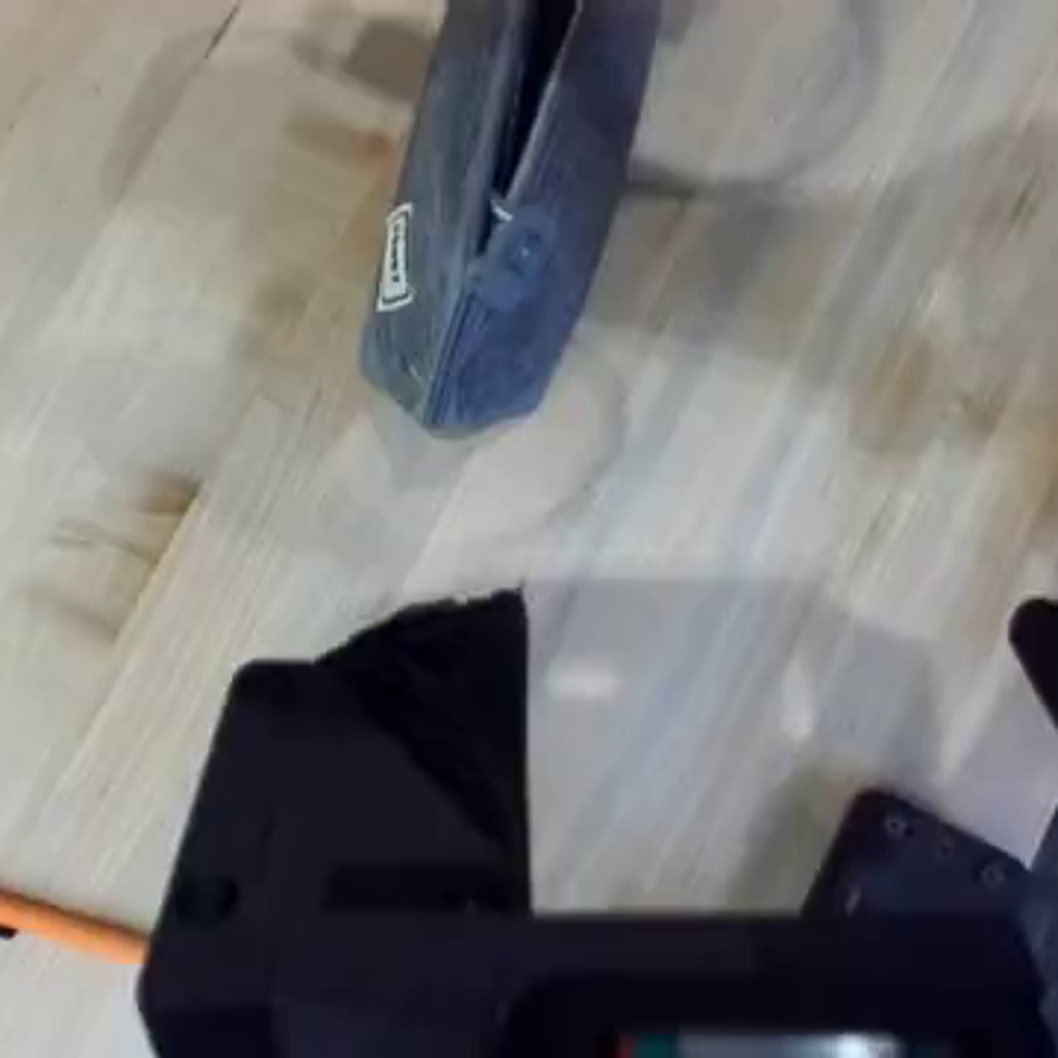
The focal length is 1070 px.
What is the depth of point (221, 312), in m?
0.441
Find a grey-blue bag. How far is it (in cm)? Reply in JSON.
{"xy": [515, 171], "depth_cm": 35.2}
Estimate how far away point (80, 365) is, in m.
0.440
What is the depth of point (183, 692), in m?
0.424
